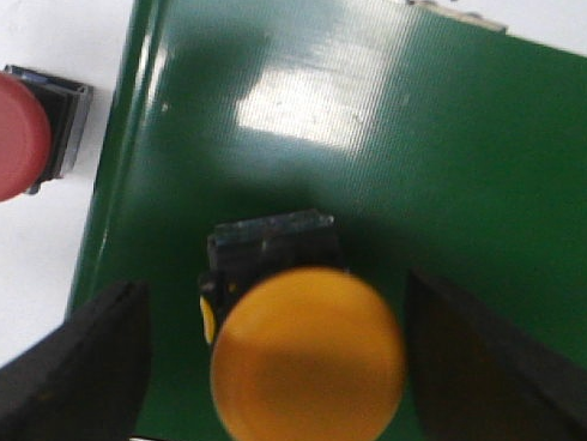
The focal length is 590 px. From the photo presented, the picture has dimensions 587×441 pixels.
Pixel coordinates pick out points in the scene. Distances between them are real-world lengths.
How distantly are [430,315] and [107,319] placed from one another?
0.061m

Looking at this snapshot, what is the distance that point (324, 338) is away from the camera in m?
0.120

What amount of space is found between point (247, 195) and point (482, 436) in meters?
0.106

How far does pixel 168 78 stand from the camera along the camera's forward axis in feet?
0.562

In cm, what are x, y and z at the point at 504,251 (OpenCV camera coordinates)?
(7.0, 1.0, 20.0)

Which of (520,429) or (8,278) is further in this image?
(8,278)

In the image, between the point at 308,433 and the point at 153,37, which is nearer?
the point at 308,433

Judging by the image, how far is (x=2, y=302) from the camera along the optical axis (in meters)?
0.249

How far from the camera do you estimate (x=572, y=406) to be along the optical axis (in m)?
0.075

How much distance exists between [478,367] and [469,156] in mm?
107

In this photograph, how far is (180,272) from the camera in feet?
0.607

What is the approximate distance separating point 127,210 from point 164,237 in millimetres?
14

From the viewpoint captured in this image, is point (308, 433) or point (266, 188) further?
point (266, 188)

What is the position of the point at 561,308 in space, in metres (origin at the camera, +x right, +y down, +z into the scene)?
(0.091, 0.030, 0.207)

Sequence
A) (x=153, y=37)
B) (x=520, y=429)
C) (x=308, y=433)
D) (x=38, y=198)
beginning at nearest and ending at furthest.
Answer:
1. (x=520, y=429)
2. (x=308, y=433)
3. (x=153, y=37)
4. (x=38, y=198)

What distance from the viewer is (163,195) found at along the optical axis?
0.586ft

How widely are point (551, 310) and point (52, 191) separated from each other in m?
0.195

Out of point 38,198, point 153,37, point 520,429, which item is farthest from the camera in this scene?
point 38,198

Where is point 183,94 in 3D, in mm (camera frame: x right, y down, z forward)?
(-33, -38, 173)

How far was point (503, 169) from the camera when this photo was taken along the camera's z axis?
0.193 metres

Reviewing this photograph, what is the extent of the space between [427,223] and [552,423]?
4.76 inches

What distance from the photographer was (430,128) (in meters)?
0.186

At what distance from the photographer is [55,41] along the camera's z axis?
0.750 feet
